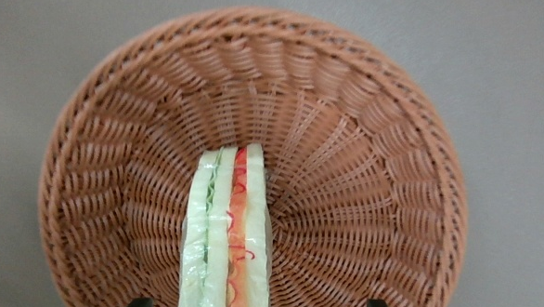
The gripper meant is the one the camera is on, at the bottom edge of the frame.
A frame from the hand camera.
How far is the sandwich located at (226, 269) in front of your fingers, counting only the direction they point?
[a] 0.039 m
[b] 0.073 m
[a] 0.039 m

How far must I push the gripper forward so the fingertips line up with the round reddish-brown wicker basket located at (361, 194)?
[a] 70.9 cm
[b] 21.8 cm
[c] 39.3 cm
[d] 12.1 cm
[d] 12.1 cm

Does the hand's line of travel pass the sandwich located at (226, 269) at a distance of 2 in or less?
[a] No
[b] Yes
[b] Yes

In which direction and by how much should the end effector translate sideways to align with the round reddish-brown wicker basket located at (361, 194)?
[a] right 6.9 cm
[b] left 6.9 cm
[a] right 6.9 cm

